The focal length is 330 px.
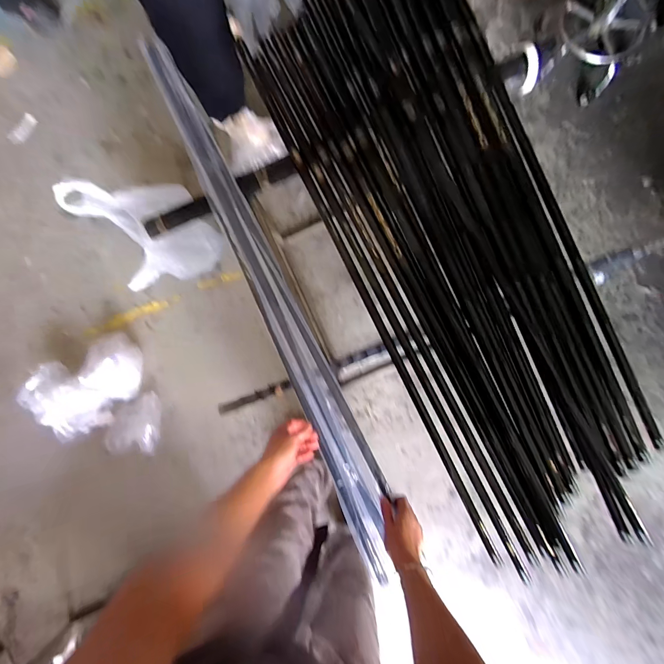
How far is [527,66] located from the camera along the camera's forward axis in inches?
26.88

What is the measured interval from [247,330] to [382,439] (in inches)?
24.78

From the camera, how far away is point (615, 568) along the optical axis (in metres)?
1.054

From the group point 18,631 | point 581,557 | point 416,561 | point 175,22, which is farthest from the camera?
point 18,631

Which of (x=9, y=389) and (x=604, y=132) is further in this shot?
(x=9, y=389)

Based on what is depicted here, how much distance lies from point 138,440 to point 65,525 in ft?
1.509

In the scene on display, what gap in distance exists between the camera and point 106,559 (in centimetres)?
121.8

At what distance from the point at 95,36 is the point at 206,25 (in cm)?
73.7

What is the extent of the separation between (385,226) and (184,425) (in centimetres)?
102.4

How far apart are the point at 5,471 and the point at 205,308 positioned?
97.6 cm

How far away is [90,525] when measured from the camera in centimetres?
121.5

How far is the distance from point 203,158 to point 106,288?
34.51 inches

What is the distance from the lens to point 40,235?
1264mm

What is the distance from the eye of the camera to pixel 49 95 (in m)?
1.303

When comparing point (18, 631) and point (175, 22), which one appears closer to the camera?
point (175, 22)

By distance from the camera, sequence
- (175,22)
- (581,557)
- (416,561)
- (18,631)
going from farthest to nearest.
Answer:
(18,631)
(581,557)
(175,22)
(416,561)

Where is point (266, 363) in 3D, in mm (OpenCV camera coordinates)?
(-236, 114, 1171)

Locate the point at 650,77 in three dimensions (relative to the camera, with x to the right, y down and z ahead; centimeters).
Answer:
(107.3, -85.6, 109.6)

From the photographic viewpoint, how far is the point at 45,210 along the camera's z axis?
1258 mm

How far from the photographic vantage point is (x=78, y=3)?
1.275 m

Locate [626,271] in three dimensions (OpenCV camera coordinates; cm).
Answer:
(101.4, -21.0, 112.0)

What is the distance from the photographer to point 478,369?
635 millimetres
